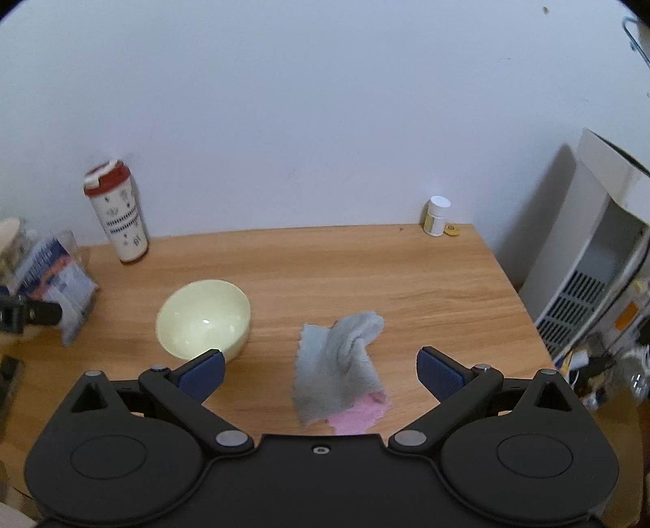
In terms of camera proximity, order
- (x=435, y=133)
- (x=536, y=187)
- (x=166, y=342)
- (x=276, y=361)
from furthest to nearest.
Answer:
(x=536, y=187)
(x=435, y=133)
(x=276, y=361)
(x=166, y=342)

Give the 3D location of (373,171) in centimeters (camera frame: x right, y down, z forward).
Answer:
(7.8, -18.6, 47.0)

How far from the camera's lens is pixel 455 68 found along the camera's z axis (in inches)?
13.08

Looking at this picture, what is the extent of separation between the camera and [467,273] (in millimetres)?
485

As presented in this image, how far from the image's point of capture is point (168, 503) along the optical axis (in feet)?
0.12

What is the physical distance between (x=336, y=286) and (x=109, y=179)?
15.49 inches

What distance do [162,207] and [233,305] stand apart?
276 millimetres

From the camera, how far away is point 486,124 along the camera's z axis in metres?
0.40

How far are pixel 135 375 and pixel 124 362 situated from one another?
1.25 inches

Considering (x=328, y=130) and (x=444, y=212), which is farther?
(x=444, y=212)

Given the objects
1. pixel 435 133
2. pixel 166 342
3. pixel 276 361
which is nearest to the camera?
pixel 166 342

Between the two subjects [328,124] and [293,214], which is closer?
[328,124]

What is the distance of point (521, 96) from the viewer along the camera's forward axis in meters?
0.35

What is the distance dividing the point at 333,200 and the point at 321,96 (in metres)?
0.18

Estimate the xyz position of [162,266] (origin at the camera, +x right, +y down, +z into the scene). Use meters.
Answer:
(-0.286, -0.032, 0.474)

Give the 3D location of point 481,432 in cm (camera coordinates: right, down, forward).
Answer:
(3.4, 3.3, 5.5)

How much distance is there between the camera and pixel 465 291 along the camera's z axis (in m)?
0.46

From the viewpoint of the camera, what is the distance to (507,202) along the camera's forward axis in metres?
0.52

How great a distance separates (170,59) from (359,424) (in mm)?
527

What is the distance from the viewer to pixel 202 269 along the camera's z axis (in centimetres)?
47.2

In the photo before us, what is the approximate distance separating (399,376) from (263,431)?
0.17m

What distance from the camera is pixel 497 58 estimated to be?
0.31 metres

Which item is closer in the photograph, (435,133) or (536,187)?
(435,133)
